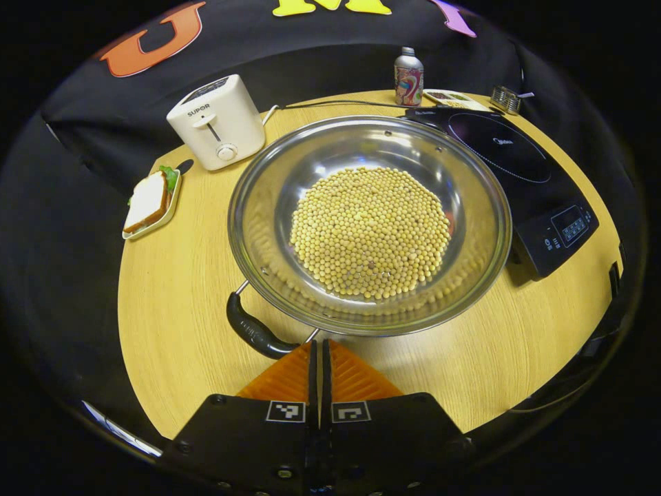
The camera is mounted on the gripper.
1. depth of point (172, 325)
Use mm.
215 mm.
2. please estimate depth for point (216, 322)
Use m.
0.212 m.
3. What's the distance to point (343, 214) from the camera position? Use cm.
23.7 cm.
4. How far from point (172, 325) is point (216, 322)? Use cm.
7.8 cm.
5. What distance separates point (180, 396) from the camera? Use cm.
16.5 cm.
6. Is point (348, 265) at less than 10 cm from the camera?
Nope.
